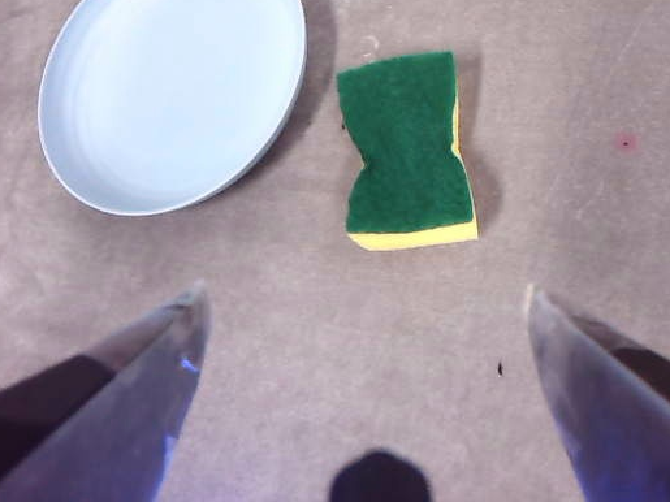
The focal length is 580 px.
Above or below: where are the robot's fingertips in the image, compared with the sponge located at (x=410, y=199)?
Below.
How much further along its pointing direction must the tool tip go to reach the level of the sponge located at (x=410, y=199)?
6.3 in.
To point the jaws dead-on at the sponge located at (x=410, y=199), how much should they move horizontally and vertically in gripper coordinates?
Right by 0.8 in, then down by 1.6 in.
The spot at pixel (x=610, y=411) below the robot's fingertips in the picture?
Yes.
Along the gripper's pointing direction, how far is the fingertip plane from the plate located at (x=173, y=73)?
11.5 in.
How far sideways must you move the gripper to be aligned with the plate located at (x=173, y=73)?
Left by 5.3 in.
